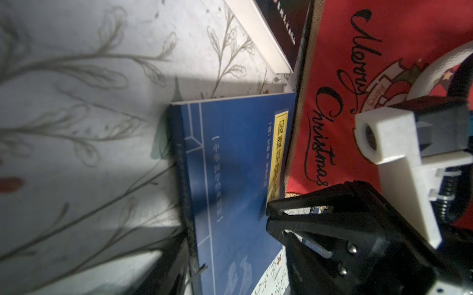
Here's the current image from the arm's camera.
> With only the camera's flash lighting them and equally reflective surfaces, which should I tell someone will look dimmer, the blue book located at (x=230, y=134) or the yellow label located at (x=279, y=126)?
the yellow label
> When rendering a z-buffer whose values increase with distance from the camera, which has the smaller value, the yellow label located at (x=279, y=126) or the blue book located at (x=230, y=134)?
the blue book
